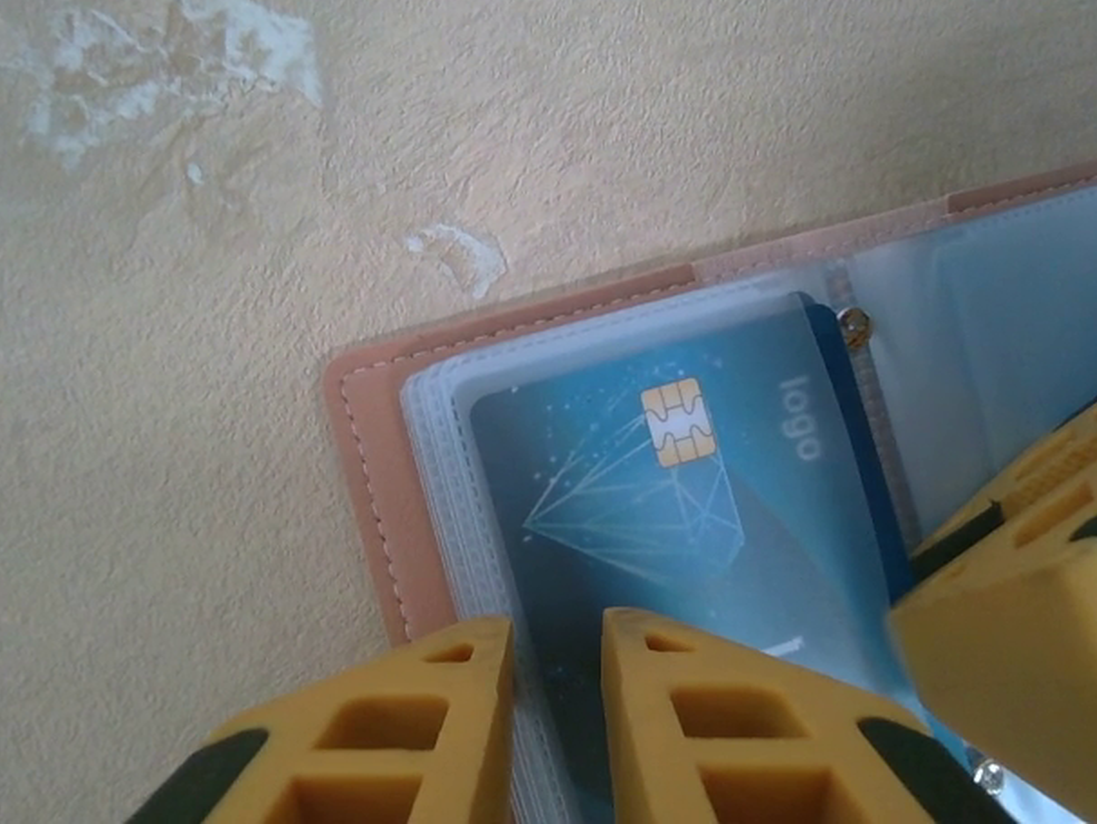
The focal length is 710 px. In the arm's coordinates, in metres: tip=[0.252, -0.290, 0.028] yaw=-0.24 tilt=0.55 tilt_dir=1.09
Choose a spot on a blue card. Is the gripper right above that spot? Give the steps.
Blue card: at (703, 500)
Going straight down, the gripper lands at: (554, 638)
Gap right in the picture: about 0.021 m
Gap up in the picture: about 0.019 m
Picture right, in the arm's axes = (cos(yaw), sin(yaw)) = (cos(-0.24), sin(-0.24)) = (0.971, -0.238)
Picture up, in the arm's axes = (-sin(yaw), cos(yaw)) = (0.238, 0.971)
Move = gap right * picture right + gap up * picture up = 0.021 * (0.971, -0.238) + 0.019 * (0.238, 0.971) = (0.025, 0.013) m
Goal = tip + move = (0.252, -0.290) + (0.025, 0.013) = (0.277, -0.277) m
Distance to move = sqrt(0.025^2 + 0.013^2) = 0.028 m
Lined up (within 0.02 m)? 0.028 >= 0.02, so no
